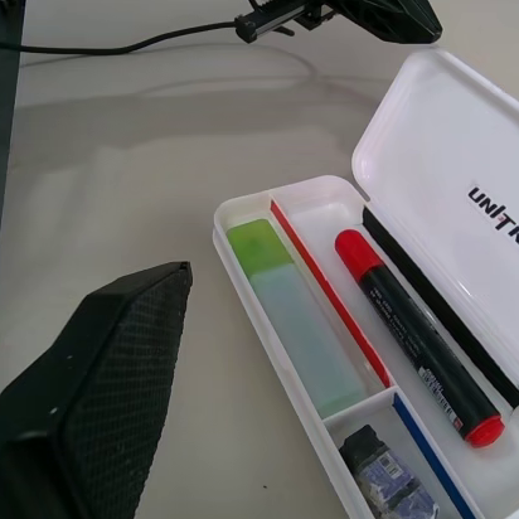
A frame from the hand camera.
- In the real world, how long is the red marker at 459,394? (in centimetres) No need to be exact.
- approx. 12 cm
